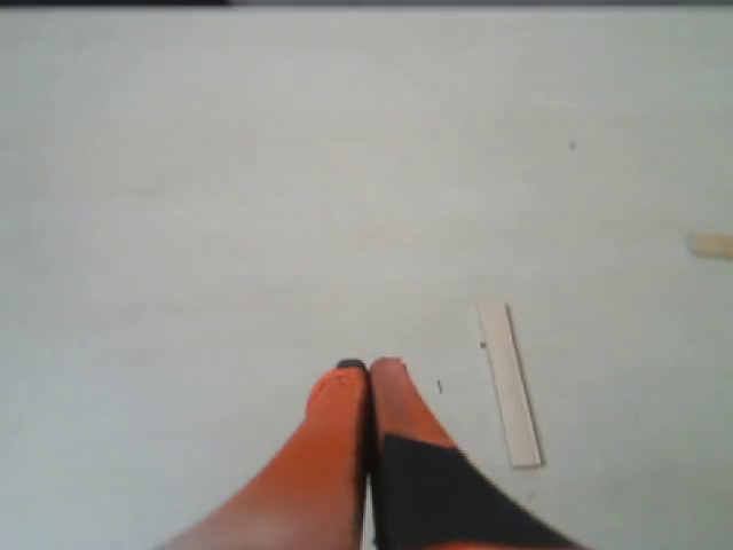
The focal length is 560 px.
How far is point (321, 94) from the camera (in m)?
0.490
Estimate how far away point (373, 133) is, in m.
0.472
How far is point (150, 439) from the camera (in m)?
0.334
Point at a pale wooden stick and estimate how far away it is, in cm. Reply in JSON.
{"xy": [518, 421], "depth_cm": 35.6}
